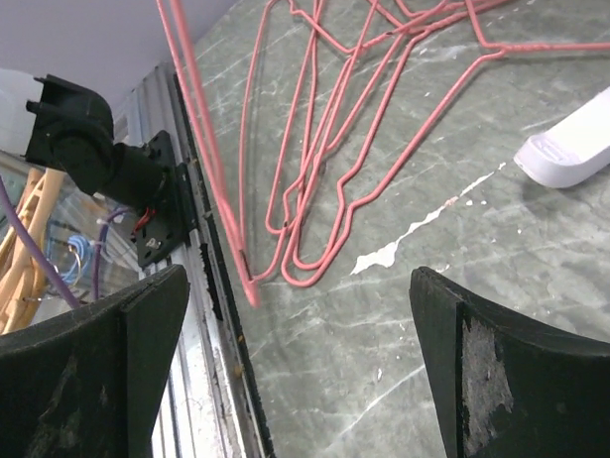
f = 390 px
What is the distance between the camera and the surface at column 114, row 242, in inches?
19.4 inches.

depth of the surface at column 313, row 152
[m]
0.337 meters.

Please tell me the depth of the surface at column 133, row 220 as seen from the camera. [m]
0.476 meters.

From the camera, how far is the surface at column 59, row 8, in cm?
55.3 centimeters.

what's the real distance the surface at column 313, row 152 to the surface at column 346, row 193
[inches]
2.1 inches.

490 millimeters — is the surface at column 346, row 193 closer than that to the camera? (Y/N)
Y.

